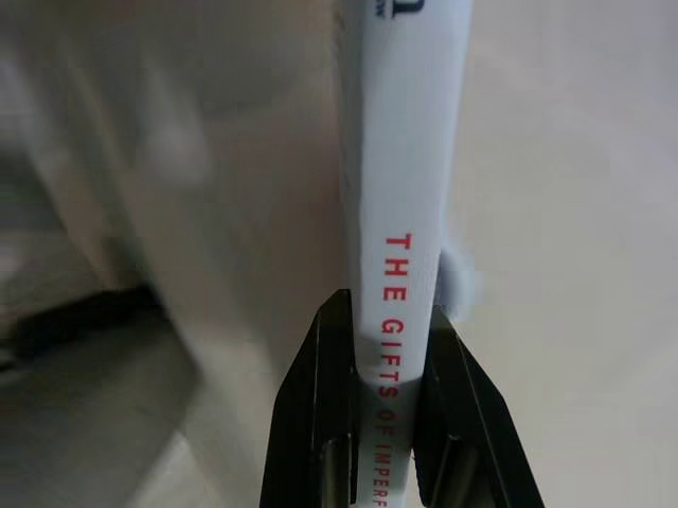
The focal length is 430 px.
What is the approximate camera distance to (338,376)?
0.069 meters

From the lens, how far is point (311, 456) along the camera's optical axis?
0.060 meters

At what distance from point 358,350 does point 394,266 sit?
17 mm

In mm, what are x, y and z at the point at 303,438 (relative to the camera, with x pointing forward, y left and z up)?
(62, 5, -27)

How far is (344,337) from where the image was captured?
0.077 metres

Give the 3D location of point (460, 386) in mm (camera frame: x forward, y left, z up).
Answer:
(69, -19, -21)

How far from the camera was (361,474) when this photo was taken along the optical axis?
0.085 m

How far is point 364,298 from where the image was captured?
63mm

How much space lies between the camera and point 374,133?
2.11 inches

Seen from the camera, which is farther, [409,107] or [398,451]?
[398,451]

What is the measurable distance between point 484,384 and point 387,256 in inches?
1.12

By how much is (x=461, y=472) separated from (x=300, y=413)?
0.086ft

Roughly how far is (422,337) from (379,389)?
13 mm

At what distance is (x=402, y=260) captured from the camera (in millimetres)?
60

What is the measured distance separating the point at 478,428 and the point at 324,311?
0.111ft

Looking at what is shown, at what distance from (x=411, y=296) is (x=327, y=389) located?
0.020m

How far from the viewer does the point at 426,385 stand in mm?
73

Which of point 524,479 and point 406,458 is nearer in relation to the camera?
point 524,479

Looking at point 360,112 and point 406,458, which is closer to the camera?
point 360,112

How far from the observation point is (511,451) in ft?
0.204

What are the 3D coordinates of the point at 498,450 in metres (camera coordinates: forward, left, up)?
(0.062, -0.023, -0.029)
